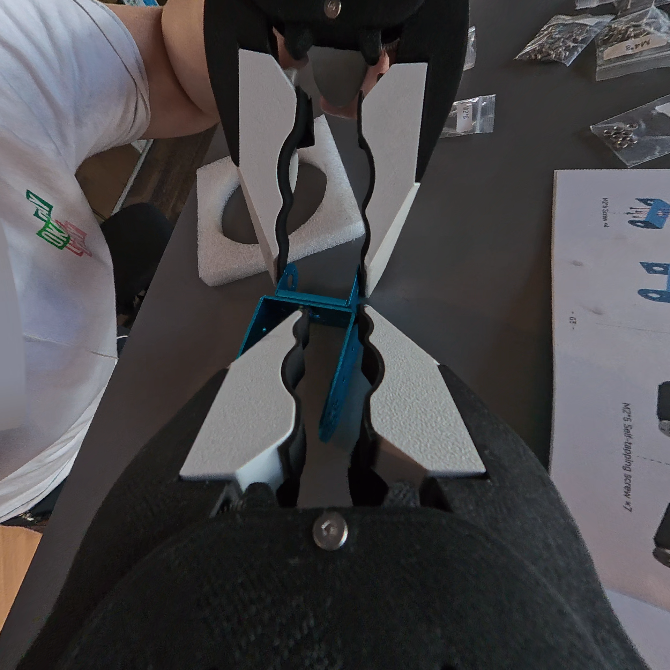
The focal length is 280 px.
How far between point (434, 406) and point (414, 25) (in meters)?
0.135

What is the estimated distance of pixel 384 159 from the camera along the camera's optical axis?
0.124 m

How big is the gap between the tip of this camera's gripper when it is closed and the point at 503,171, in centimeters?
14.6

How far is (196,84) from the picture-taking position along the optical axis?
28.6 cm

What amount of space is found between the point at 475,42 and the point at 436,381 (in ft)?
1.006

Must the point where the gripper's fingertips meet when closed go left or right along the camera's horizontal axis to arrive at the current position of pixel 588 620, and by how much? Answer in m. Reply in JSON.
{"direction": "right", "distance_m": 0.040}

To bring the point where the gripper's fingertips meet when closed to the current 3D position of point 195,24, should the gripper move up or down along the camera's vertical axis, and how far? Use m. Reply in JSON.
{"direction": "up", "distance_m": 0.258}

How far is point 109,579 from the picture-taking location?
0.047m

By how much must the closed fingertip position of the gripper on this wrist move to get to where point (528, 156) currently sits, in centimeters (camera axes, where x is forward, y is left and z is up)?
(2.7, -12.6, 10.1)

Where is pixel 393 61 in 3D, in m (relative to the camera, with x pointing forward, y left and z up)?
(0.121, -0.025, 0.118)

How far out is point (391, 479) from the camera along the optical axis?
0.235 feet

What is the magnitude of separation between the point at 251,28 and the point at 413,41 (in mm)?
61

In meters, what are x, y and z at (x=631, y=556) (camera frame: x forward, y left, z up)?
(0.099, -0.105, -0.078)

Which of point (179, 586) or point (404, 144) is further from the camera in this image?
point (404, 144)

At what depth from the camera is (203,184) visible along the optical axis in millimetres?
229

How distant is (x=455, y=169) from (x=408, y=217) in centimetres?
4.8

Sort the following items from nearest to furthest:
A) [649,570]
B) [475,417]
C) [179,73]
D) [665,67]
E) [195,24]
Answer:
[475,417], [649,570], [665,67], [195,24], [179,73]

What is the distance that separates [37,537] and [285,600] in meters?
2.105

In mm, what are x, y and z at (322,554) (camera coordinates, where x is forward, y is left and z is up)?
(47, 2, -37)

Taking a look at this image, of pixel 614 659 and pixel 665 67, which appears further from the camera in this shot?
pixel 665 67

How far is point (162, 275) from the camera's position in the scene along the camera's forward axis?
219mm

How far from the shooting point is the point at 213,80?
0.380 ft

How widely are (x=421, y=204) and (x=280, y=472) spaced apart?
0.595 ft

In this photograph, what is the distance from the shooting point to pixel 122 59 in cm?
25.9

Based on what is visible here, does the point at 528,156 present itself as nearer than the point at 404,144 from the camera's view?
No

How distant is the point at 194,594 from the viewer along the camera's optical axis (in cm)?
4.3

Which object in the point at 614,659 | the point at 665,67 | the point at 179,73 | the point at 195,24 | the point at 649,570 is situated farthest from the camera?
the point at 179,73
